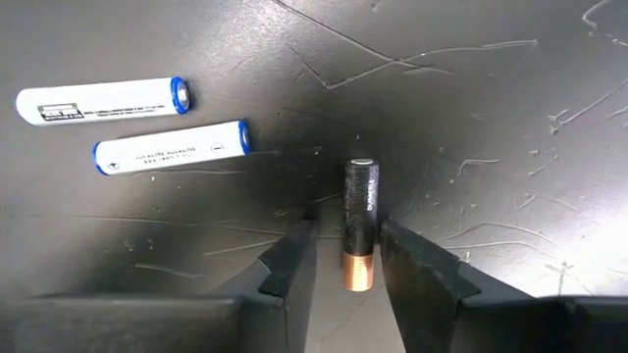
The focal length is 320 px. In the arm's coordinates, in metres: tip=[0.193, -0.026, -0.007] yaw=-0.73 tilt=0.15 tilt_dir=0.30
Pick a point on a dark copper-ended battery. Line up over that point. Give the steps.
Dark copper-ended battery: at (360, 171)
Going straight down, the gripper lands at: (346, 235)
Error right in the picture ≈ 0.003 m
Error up in the picture ≈ 0.023 m
Picture right, in the arm's axes = (cos(yaw), sin(yaw)) = (cos(-0.73), sin(-0.73)) = (0.745, -0.667)
Picture up, in the arm's axes = (-sin(yaw), cos(yaw)) = (0.667, 0.745)
Move = error right * picture right + error up * picture up = 0.003 * (0.745, -0.667) + 0.023 * (0.667, 0.745) = (0.018, 0.015) m
New position = tip + move = (0.193, -0.026) + (0.018, 0.015) = (0.211, -0.011) m
Length of the move = sqrt(0.018^2 + 0.015^2) = 0.023 m
Lined up before the move (within 0.02 m)? 0.023 >= 0.02, so no
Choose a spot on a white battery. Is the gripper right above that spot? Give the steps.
White battery: at (83, 103)
Going straight down, the gripper lands at: (346, 235)
Error right in the picture ≈ -0.078 m
Error up in the picture ≈ 0.045 m
Picture right, in the arm's axes = (cos(yaw), sin(yaw)) = (cos(-0.73), sin(-0.73)) = (0.745, -0.667)
Picture up, in the arm's axes = (-sin(yaw), cos(yaw)) = (0.667, 0.745)
Move = error right * picture right + error up * picture up = -0.078 * (0.745, -0.667) + 0.045 * (0.667, 0.745) = (-0.028, 0.086) m
New position = tip + move = (0.193, -0.026) + (-0.028, 0.086) = (0.165, 0.060) m
Length of the move = sqrt((-0.028)^2 + 0.086^2) = 0.090 m
Lined up (within 0.02 m)? 0.090 >= 0.02, so no
